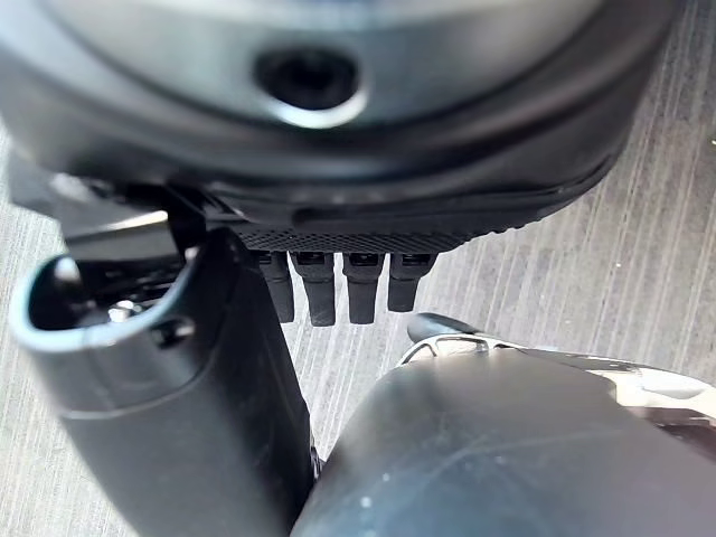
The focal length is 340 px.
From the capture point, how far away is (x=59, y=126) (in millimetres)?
45

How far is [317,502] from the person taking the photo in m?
0.066

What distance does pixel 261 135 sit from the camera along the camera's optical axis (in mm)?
49

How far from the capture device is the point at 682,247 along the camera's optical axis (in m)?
0.517

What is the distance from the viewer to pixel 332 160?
0.053 m

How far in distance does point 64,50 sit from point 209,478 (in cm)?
6.2

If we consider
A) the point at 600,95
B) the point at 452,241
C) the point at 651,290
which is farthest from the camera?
the point at 651,290

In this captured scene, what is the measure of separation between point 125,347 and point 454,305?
565mm

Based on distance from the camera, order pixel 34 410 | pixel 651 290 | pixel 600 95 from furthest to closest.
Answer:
1. pixel 34 410
2. pixel 651 290
3. pixel 600 95

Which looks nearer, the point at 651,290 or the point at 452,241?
the point at 452,241

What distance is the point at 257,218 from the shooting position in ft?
0.226

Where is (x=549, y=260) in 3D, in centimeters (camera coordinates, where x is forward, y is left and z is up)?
(54.9, -31.5, 3.4)

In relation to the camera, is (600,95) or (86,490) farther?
(86,490)

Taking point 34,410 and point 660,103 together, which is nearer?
point 660,103

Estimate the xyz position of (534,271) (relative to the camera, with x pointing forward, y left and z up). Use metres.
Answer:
(0.552, -0.291, 0.016)

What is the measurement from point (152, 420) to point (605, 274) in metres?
0.652

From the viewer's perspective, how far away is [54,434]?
653mm

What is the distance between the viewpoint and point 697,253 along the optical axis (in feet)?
1.676

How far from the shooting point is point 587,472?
0.064m

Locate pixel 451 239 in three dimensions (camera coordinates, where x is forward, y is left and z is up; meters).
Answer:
(0.088, -0.025, 0.011)

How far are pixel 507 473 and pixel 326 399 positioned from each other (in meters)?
0.532

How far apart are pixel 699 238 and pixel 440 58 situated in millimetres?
698

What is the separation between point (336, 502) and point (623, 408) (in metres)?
0.089
